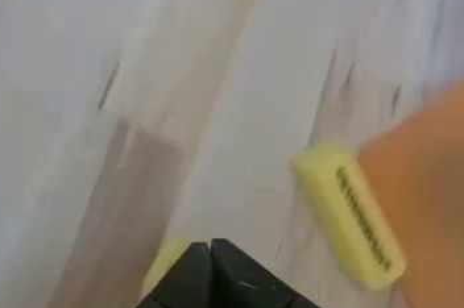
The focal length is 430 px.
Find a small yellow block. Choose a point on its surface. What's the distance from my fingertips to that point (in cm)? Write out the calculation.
Where the fingertips would meet: pixel (212, 259), depth ≈ 11.0 cm
Small yellow block: pixel (356, 227), depth ≈ 16.3 cm
Forward = object depth - fingertip depth = 16.3 - 11.0 = 5.3 cm
Right of the fingertips ≈ 6.0 cm
Down from the fingertips ≈ -0.3 cm
Straight-line distance = √(forward² + right² + down²) = √(5.3² + 6.0² + (-0.3)²) = 8.0 cm
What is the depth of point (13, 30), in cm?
14.8
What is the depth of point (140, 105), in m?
0.16
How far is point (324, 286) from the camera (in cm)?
16.4
